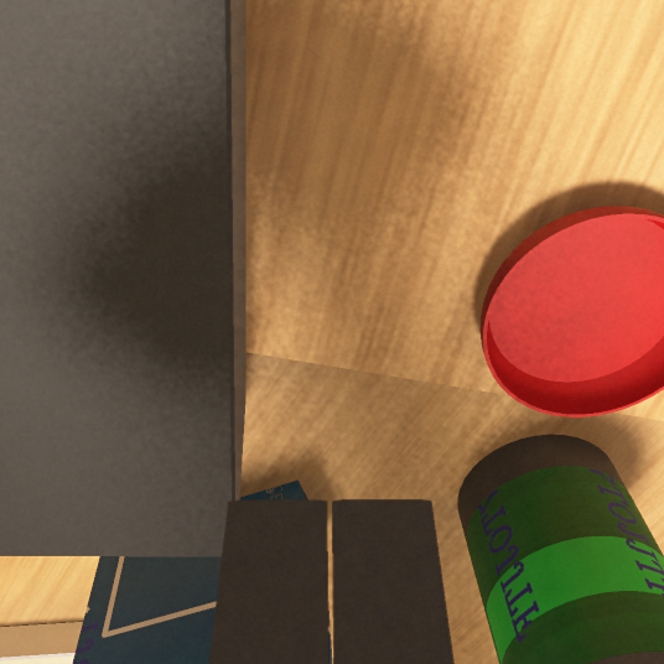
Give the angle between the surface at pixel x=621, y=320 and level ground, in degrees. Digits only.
0

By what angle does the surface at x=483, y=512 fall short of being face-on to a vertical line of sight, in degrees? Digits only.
90

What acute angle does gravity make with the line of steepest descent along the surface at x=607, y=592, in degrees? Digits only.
0

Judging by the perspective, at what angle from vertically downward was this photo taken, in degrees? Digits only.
32

